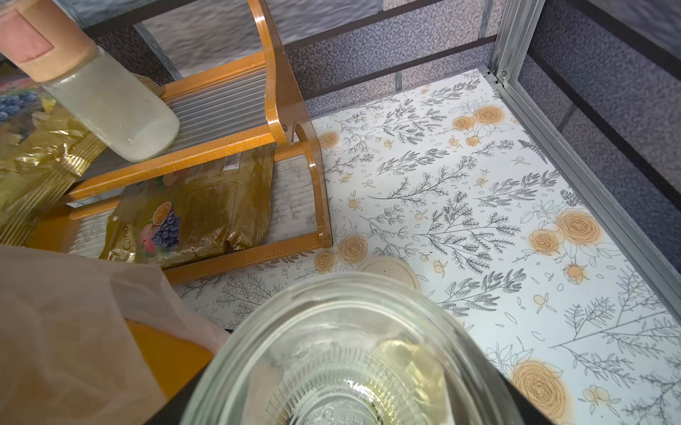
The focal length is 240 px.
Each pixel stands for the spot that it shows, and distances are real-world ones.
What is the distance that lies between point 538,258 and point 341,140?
319 mm

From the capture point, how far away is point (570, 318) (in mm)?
234

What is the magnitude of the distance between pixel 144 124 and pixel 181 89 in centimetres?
9.6

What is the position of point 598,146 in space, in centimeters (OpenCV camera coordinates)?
(35.7, -8.9, 33.3)

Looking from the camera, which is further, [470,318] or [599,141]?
[599,141]

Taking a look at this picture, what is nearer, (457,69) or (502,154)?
(502,154)

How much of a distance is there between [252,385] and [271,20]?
300 millimetres

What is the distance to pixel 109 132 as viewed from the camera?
0.21m

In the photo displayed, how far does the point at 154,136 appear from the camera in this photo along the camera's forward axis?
0.756 ft

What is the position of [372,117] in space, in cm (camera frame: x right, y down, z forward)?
(5.2, -16.5, 43.2)

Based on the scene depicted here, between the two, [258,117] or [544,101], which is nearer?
[258,117]

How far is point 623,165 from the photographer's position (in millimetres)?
307

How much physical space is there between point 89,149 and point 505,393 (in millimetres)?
363

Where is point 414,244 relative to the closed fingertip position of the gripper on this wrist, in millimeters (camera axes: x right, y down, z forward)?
(90, -15, 209)

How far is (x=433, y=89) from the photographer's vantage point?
0.43 meters

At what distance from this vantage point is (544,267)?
0.26 m

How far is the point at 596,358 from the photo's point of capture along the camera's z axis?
0.22 metres

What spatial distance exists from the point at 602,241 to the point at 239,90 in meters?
0.43

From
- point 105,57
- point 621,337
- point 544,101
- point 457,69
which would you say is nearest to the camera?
point 105,57

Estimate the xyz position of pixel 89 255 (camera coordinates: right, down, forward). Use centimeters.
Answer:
(-44.1, 6.6, 41.1)

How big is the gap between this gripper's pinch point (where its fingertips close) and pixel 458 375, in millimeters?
41

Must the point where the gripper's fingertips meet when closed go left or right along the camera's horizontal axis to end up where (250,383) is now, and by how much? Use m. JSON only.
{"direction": "left", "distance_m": 0.033}

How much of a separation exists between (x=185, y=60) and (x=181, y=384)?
44.1cm

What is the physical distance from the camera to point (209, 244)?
0.32 metres

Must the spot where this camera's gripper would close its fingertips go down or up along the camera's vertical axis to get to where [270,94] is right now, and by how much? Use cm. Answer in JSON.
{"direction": "up", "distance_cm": 15.0}

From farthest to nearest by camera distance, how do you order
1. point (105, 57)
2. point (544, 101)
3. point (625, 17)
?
point (544, 101), point (625, 17), point (105, 57)

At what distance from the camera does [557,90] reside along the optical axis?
38.1cm
